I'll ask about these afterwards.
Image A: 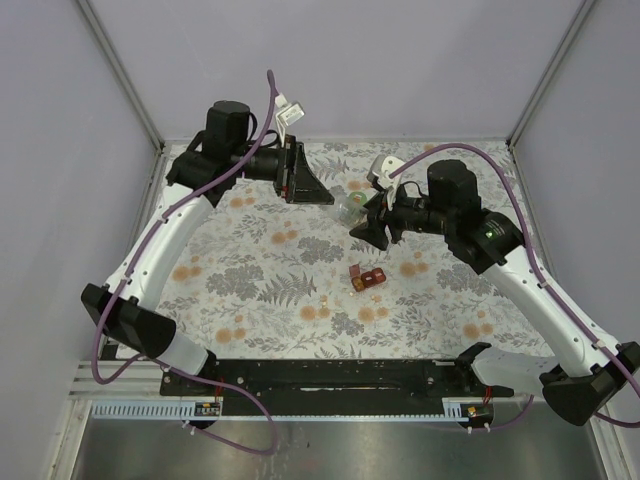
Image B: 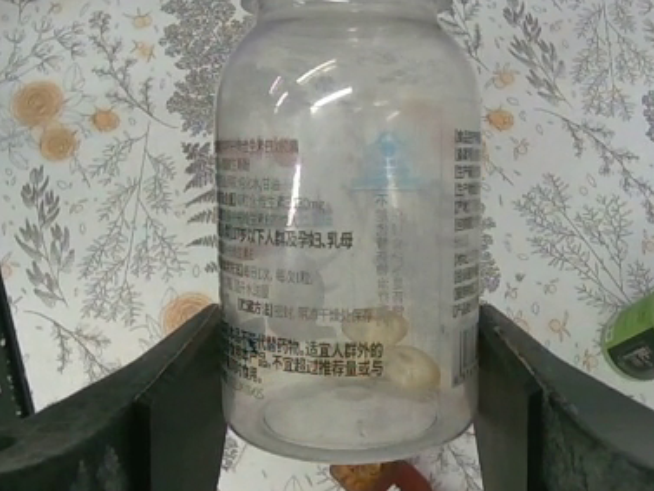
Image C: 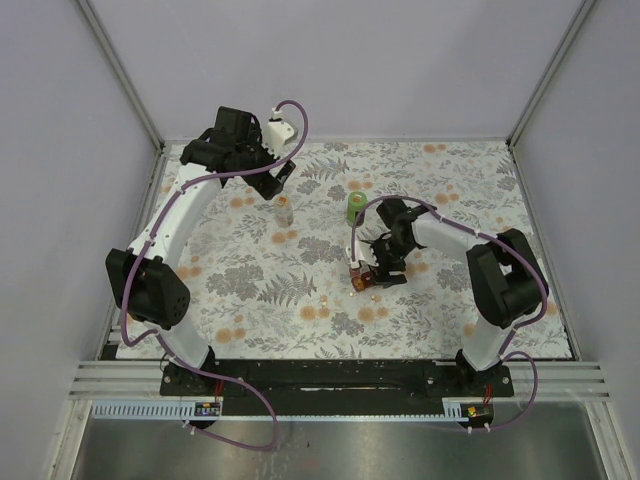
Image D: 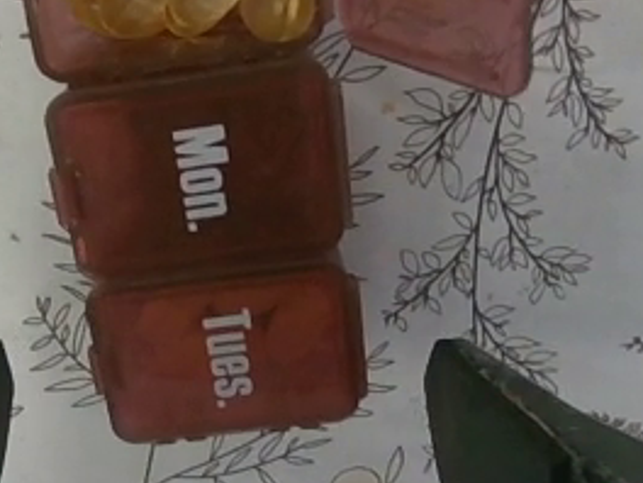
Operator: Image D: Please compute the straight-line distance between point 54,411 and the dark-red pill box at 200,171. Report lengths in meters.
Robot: About 0.064 m.
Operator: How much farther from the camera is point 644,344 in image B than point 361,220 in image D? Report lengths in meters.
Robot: 0.242 m.
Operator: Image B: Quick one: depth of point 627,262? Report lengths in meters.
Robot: About 0.483 m.
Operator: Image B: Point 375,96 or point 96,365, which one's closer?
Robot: Point 375,96.
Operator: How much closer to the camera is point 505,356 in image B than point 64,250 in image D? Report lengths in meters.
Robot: 0.045 m.
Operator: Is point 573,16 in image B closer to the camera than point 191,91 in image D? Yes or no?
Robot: No.
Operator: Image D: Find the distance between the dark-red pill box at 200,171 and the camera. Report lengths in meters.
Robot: About 0.128 m.
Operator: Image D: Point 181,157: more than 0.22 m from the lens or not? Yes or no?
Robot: No.
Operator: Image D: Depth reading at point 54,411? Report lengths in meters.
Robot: About 0.168 m.
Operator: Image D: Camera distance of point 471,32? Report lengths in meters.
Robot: About 0.096 m.
